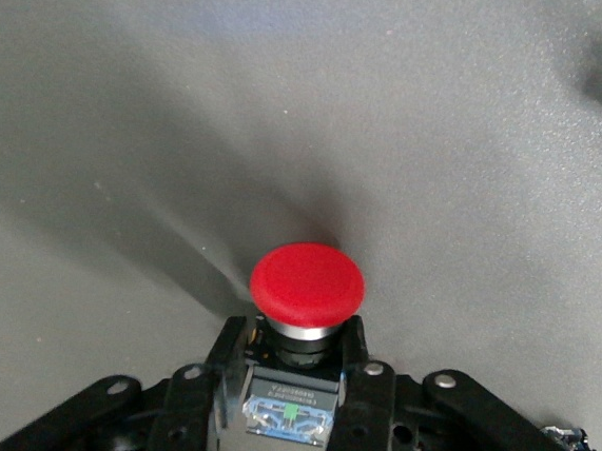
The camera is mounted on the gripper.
To fit around the red-capped button, the fingers should spread 3.9 cm.
The red-capped button sits 13.7 cm from the camera.
